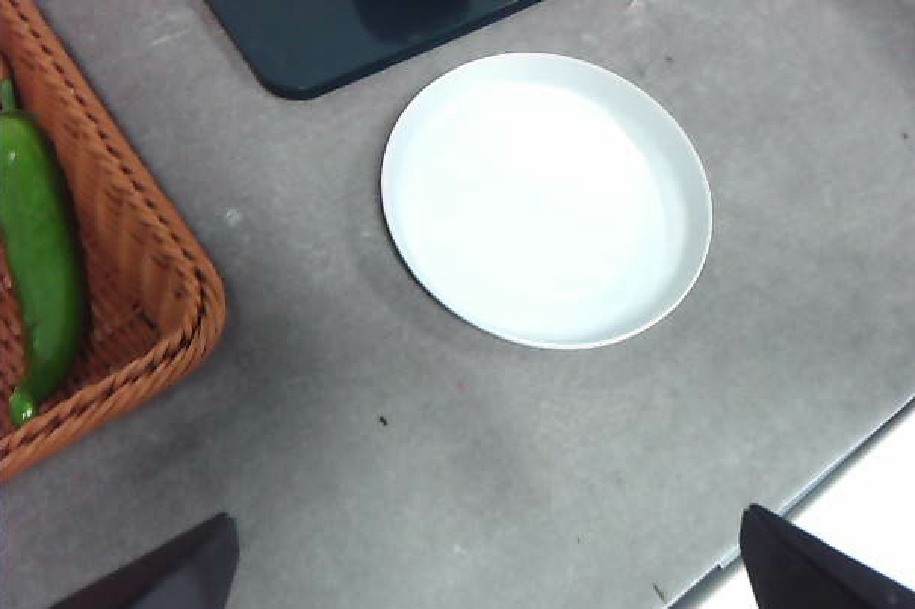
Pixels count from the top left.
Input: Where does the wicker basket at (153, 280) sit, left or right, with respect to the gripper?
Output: For the wicker basket at (153, 280), it's left.
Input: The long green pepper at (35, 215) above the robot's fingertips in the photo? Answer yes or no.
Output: Yes.
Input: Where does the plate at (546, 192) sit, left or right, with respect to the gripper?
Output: For the plate at (546, 192), it's right.
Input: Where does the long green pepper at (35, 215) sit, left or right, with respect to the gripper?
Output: For the long green pepper at (35, 215), it's left.
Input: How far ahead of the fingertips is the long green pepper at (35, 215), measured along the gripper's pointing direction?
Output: 21.1 centimeters in the pointing direction.
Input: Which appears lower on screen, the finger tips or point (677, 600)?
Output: In the camera image, point (677, 600) appears lower than the finger tips.
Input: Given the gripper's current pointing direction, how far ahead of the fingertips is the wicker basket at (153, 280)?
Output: Something like 19.9 centimeters.
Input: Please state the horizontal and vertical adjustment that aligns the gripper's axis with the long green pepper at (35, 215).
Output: Go 20.8 centimeters to the left and 2.5 centimeters up.
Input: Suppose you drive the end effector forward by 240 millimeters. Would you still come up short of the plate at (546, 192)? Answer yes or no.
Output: yes
